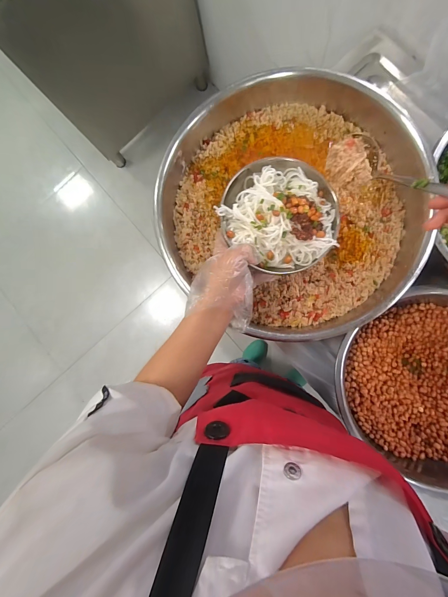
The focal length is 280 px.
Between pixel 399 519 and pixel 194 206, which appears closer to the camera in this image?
pixel 399 519

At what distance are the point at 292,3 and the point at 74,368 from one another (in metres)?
1.581

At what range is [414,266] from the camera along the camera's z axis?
438 mm

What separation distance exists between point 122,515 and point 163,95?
6.000 feet

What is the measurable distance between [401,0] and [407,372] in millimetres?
775

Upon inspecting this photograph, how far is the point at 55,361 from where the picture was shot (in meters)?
1.492

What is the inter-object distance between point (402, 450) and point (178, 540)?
52.6cm

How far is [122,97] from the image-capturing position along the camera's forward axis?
1.361 meters

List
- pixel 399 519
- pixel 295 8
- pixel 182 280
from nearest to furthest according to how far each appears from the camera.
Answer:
pixel 399 519, pixel 182 280, pixel 295 8

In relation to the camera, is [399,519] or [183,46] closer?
[399,519]

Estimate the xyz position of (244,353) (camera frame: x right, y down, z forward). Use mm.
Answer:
(100, 268, 1334)

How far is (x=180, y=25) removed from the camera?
1.277m

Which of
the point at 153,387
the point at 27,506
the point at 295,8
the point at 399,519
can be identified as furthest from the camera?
the point at 295,8

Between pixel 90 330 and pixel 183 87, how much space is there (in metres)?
1.422

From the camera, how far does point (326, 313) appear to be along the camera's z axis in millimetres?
483

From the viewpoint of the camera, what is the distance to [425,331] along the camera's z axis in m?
0.558

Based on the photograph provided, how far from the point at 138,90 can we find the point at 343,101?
1.285m

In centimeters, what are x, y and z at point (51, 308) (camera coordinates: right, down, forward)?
(-91.3, 5.1, 146.4)

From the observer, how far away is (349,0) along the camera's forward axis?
0.663m

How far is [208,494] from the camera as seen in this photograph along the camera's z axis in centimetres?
20.2

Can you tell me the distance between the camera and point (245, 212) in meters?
0.396

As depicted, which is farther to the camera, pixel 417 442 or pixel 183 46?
pixel 183 46

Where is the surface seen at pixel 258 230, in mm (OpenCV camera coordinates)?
(49, -97, 394)
